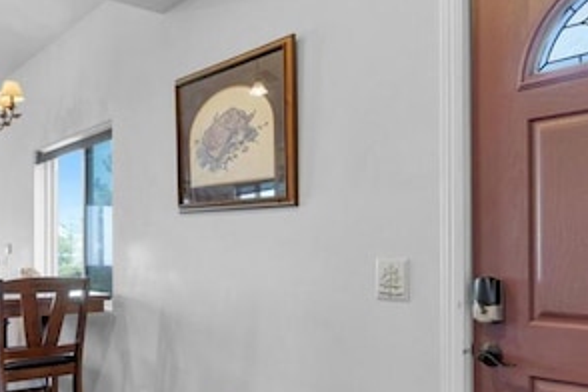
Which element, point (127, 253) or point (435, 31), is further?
point (127, 253)

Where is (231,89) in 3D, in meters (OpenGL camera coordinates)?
(-0.28, 0.45, -2.65)

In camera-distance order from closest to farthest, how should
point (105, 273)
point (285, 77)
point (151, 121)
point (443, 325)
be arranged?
point (443, 325) < point (285, 77) < point (151, 121) < point (105, 273)

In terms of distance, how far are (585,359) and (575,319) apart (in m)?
0.10

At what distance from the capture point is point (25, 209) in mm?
4957

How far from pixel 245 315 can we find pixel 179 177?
802mm

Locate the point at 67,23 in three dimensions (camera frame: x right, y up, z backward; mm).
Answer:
(-1556, 1162, -4169)

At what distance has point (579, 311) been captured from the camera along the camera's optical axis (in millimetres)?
1563

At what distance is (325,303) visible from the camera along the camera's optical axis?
2.19 m

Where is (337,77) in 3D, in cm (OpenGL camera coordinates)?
(15, 41, -220)

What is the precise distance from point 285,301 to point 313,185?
0.48 meters

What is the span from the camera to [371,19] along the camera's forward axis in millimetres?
2102

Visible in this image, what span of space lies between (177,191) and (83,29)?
5.66 ft

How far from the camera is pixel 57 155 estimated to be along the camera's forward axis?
464 cm

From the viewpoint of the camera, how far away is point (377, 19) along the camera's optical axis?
2.08 metres

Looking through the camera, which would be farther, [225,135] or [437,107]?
[225,135]

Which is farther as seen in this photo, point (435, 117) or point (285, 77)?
point (285, 77)

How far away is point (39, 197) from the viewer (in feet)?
15.7

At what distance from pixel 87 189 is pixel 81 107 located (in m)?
0.60

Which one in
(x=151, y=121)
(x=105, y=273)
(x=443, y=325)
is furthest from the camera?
(x=105, y=273)

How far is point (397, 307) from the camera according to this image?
1934 mm

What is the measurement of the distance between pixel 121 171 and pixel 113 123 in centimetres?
33

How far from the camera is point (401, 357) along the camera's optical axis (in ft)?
6.27
